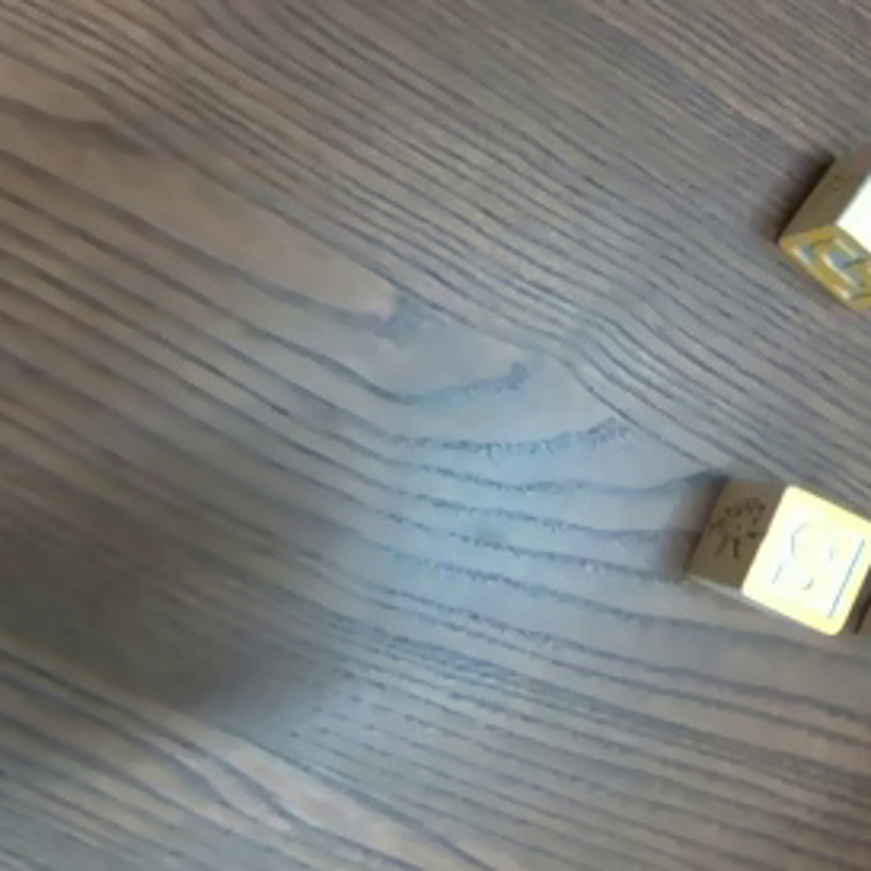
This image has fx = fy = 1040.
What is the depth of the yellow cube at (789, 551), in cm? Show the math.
Physical span ≈ 4.0 cm
Edge pixels: (711, 519), (861, 581)
Span in pixels = √((861 − 711)² + (581 − 519)²) = 162 px
Depth = focal length × physical span ÷ span in pixels = 1040 × 4.0 ÷ 162 = 25.7 cm
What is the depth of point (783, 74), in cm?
28.6
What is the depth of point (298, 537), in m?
0.270
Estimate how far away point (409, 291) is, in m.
0.271
